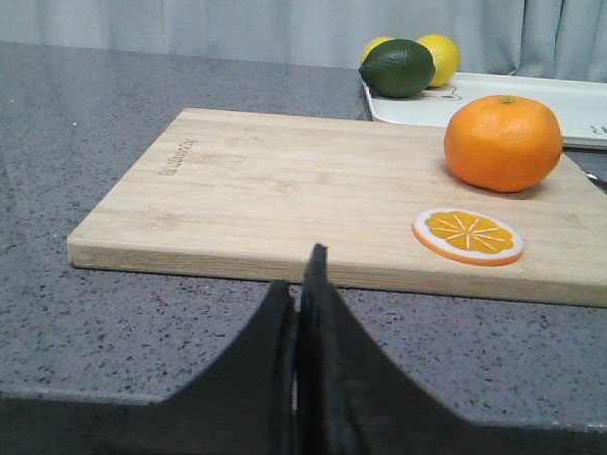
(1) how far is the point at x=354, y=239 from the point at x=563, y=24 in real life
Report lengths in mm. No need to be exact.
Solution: Around 643 millimetres
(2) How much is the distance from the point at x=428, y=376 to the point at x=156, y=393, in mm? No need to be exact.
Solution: Around 108 millimetres
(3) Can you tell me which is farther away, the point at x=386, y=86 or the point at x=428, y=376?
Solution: The point at x=386, y=86
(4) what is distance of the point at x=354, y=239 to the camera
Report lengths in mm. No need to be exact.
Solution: Around 270 millimetres
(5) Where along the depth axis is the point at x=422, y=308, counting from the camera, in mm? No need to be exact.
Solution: Around 247 millimetres
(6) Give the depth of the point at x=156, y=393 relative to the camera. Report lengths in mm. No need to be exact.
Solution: Around 193 millimetres
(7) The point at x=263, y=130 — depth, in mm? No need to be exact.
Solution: Around 417 millimetres
